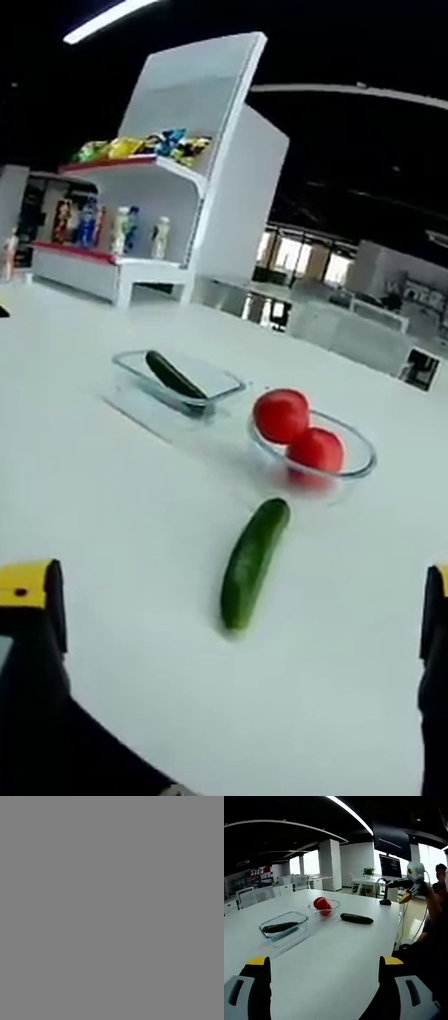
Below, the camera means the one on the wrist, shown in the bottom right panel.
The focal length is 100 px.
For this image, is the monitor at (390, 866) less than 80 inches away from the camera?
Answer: Yes
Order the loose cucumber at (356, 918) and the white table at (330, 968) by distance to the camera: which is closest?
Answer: The white table
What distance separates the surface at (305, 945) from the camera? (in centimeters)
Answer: Approximately 30.7 centimeters
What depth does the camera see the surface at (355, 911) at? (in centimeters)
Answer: Approximately 56.1 centimeters
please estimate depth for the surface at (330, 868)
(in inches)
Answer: Approximately 159.7 inches
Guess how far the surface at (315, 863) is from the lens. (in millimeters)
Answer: Approximately 5140 millimeters
